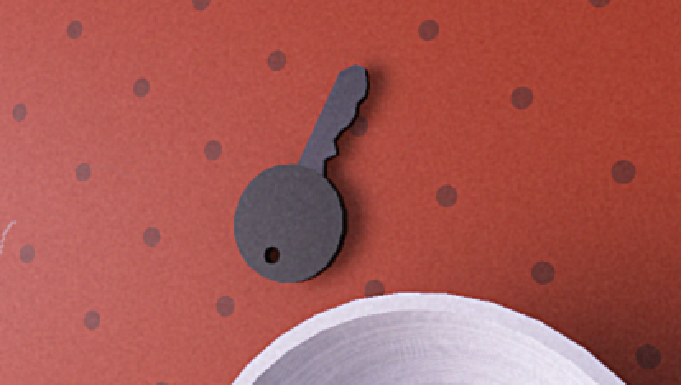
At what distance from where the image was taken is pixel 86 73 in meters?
0.212

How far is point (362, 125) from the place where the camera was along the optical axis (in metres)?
0.183

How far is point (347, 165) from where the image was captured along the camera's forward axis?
18.4cm

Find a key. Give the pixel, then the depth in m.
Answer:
(301, 196), 0.183 m

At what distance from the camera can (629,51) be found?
163 millimetres

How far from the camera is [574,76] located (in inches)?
6.57

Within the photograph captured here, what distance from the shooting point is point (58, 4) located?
0.713 ft

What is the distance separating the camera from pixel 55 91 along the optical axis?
215 mm

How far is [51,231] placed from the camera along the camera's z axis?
21.2 cm
